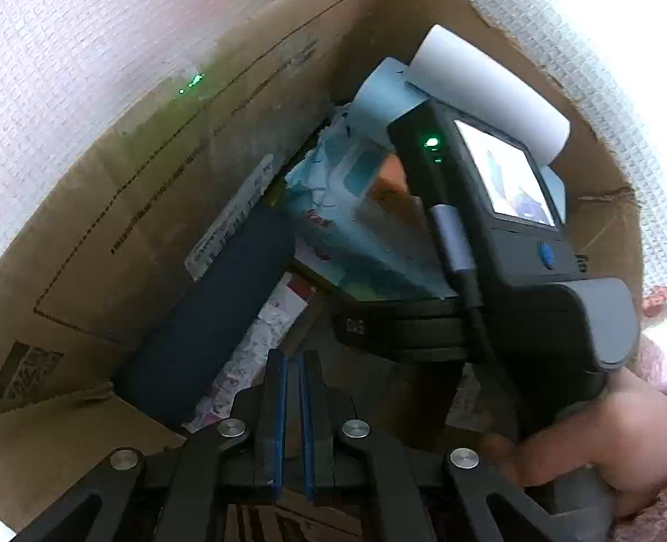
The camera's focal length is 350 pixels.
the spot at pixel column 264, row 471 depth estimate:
6.6 cm.
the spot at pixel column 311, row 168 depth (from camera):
24.2 cm.
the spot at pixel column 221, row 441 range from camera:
7.3 cm.
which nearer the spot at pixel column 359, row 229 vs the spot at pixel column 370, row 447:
The spot at pixel column 370, row 447.
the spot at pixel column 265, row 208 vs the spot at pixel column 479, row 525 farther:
The spot at pixel column 265, row 208.
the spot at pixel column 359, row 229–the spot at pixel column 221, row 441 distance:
18.5 cm.
